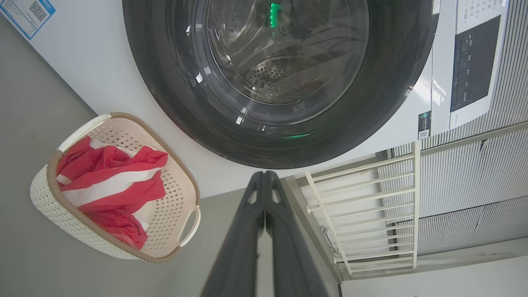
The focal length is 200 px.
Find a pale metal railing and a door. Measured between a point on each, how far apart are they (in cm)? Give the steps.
Pale metal railing: pixel (363, 197), depth ≈ 175.1 cm
Door: pixel (165, 82), depth ≈ 39.2 cm
Difference in the image plane ≈ 118.1 cm
Depth difference = 175.1 - 39.2 = 135.9 cm
Straight-line distance = sqrt(difference in the image plane^2 + depth difference^2) = sqrt(118.1^2 + 135.9^2) = 180.0 cm
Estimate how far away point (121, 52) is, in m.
0.39
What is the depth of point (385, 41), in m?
0.32
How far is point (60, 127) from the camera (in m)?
0.39
